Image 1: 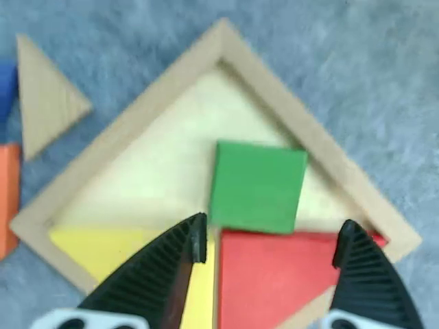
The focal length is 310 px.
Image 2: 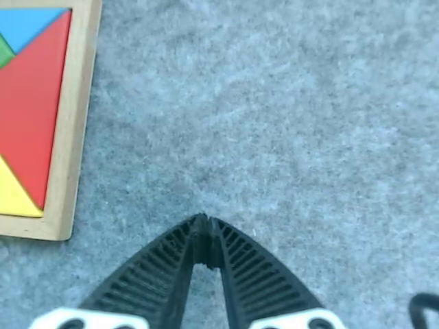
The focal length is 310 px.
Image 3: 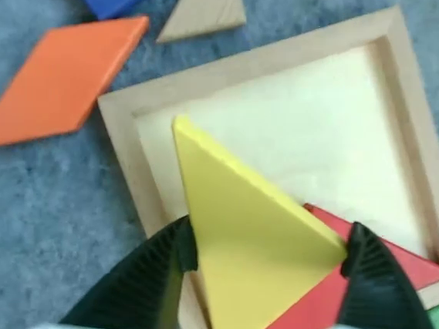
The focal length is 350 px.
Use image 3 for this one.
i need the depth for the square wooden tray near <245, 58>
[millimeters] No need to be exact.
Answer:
128
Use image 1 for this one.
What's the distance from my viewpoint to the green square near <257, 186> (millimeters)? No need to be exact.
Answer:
122
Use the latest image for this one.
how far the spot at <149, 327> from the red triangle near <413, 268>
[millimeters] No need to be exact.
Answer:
112
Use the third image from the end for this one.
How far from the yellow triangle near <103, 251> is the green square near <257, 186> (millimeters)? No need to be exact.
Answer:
68
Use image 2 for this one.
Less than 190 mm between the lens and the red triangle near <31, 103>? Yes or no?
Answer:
yes
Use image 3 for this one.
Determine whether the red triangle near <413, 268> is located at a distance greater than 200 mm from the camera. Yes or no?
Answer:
no
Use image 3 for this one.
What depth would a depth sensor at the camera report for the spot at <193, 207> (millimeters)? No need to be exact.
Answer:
107
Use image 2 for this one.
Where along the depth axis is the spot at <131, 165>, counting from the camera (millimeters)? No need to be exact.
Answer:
145
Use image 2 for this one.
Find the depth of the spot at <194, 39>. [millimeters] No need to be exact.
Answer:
149
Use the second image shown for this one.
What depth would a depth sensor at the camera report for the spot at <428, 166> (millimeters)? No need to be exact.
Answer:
131
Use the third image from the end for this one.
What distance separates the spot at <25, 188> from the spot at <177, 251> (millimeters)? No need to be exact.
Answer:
78
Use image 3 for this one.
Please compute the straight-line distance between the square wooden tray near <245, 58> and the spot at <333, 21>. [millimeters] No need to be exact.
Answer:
43
